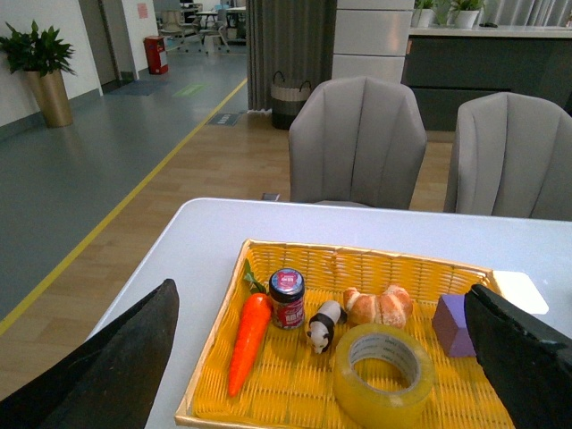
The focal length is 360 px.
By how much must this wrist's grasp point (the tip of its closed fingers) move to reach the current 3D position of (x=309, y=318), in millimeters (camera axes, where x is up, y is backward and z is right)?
(-120, -406, 26)

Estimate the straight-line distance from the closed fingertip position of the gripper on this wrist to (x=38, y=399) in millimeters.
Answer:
66

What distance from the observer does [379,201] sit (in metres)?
1.181

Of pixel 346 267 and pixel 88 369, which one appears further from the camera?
pixel 346 267

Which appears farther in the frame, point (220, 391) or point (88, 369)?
point (220, 391)

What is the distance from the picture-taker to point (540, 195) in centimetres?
106.5

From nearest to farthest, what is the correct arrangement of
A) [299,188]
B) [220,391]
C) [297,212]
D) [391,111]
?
[220,391] < [297,212] < [391,111] < [299,188]

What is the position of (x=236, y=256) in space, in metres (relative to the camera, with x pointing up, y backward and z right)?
(-0.069, -0.665, -0.091)

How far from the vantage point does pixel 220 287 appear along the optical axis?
0.590 m

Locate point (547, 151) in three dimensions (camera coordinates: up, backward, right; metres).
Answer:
(0.195, -1.020, 0.758)

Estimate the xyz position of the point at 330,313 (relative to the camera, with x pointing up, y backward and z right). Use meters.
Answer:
(-0.124, -0.468, 0.059)

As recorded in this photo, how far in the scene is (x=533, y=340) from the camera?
0.074 metres

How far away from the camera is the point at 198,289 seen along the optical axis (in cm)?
58.9

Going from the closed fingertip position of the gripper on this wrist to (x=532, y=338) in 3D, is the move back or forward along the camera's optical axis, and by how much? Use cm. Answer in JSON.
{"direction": "back", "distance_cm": 2.7}

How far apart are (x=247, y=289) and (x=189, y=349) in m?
0.111

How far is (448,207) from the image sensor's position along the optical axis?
3.524ft

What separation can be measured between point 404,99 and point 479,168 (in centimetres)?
29.5

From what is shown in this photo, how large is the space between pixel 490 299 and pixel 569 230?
85.4cm

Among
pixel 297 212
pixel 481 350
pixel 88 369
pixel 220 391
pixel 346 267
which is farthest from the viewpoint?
pixel 297 212

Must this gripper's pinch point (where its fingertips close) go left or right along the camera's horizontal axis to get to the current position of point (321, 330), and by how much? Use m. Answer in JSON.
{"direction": "right", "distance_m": 0.036}

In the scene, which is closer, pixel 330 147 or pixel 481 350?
pixel 481 350

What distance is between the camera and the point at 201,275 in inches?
24.34

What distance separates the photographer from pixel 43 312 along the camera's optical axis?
1459mm

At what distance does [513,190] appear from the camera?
3.494 feet

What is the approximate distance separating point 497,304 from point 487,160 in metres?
1.093

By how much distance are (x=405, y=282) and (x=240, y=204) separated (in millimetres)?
420
